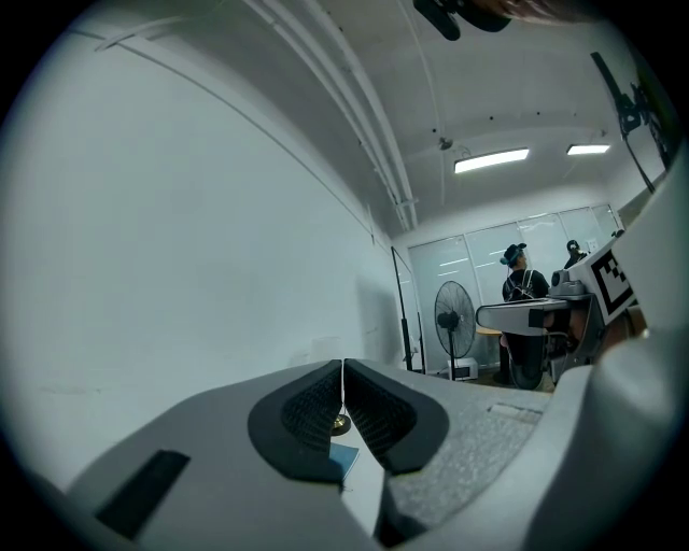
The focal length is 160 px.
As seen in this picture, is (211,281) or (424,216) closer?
(211,281)

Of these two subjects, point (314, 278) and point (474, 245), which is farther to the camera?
point (474, 245)

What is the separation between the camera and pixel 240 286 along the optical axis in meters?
0.467

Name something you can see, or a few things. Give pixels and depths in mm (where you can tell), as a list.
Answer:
- book (345, 462)
- brass holder (339, 425): 504 mm
- person (522, 283)

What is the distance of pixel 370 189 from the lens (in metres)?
2.700

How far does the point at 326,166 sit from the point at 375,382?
161.9 centimetres

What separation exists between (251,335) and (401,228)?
3.133 m

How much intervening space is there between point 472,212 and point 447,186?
2.380 feet

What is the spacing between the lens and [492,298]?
2.036 m

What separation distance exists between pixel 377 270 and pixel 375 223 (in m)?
0.867

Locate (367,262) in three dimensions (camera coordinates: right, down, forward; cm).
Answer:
(22.5, -14.1, 159.5)

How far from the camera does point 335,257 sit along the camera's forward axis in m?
1.051

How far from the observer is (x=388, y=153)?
5.201 ft

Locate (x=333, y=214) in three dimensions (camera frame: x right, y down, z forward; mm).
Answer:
(-88, -462, 1171)

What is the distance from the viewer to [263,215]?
603 millimetres

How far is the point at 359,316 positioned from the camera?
115.7cm

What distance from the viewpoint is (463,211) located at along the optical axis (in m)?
2.466

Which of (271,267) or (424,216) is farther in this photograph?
(424,216)
